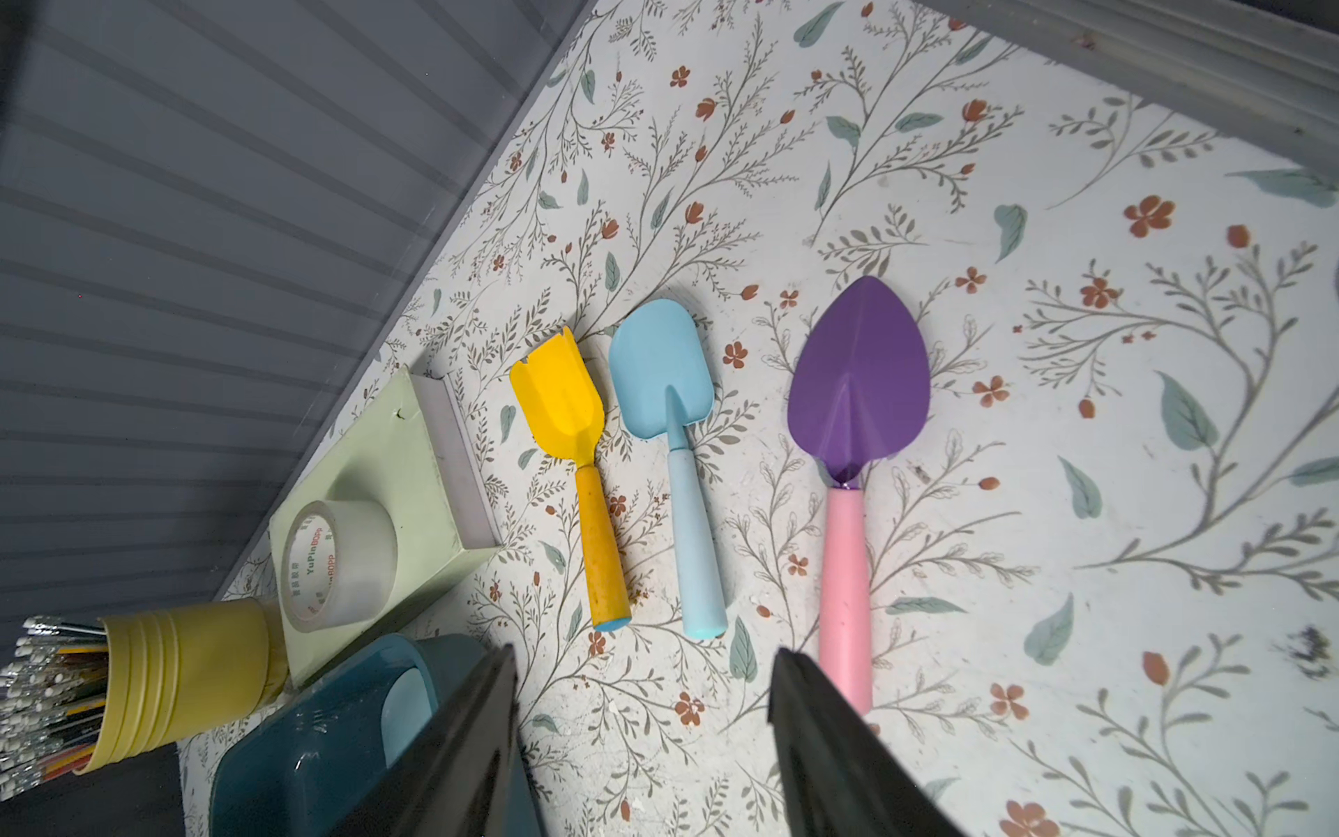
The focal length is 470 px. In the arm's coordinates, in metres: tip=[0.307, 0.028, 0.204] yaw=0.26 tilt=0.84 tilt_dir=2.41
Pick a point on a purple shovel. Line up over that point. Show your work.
Purple shovel: pixel (858, 376)
Spot straight below the gripper: (825, 584)
Error right in the image: about 0.023 m
Error up in the image: about 0.097 m
Image right, in the arm's axes = (cos(yaw), sin(yaw)) = (cos(0.26), sin(0.26)) = (0.966, 0.257)
Image up, in the arm's axes = (-sin(yaw), cos(yaw)) = (-0.257, 0.966)
Move = error right * image right + error up * image up = 0.023 * (0.966, 0.257) + 0.097 * (-0.257, 0.966) = (-0.003, 0.100) m
Goal = tip + move = (0.307, 0.028) + (-0.003, 0.100) = (0.304, 0.128) m
Length of the move = sqrt((-0.003)^2 + 0.100^2) = 0.100 m
Lined up before moving (within 0.02 m)? 0.100 >= 0.02, so no
